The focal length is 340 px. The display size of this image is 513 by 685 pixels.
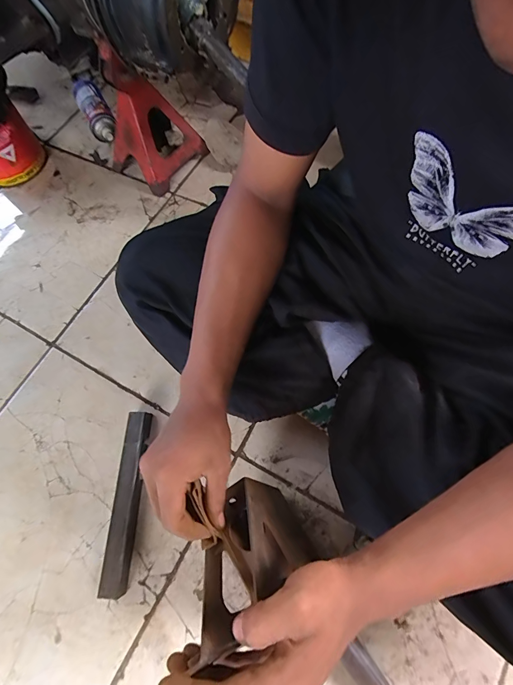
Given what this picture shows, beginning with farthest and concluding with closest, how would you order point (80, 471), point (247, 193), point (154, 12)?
1. point (80, 471)
2. point (154, 12)
3. point (247, 193)

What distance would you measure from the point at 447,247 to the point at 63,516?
61.4cm

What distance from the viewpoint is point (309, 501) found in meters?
0.49

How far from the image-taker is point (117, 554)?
1.519 ft

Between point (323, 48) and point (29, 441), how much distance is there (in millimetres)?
644

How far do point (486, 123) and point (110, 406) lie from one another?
1.908 feet

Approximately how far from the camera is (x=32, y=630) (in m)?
0.46

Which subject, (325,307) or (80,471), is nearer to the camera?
(325,307)

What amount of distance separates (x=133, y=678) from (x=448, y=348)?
56.8 centimetres

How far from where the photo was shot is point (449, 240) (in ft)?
1.00

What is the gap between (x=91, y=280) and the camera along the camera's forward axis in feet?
2.24

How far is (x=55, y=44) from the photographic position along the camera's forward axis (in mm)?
605

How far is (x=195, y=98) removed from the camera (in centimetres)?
81.8

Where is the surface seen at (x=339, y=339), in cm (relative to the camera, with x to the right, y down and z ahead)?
(11.2, -0.4, 46.4)

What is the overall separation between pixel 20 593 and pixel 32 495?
0.12m

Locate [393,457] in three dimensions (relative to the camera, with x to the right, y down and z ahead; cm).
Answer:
(15.1, 12.7, 37.9)

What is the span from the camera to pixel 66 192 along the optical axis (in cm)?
76.9

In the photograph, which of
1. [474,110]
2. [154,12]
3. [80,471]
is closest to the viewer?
[474,110]

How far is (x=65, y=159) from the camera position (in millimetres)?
801

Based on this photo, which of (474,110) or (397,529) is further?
(397,529)

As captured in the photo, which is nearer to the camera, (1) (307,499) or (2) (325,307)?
(2) (325,307)

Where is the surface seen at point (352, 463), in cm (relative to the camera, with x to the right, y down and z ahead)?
(11.1, 13.9, 39.5)

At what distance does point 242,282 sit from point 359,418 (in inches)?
8.41
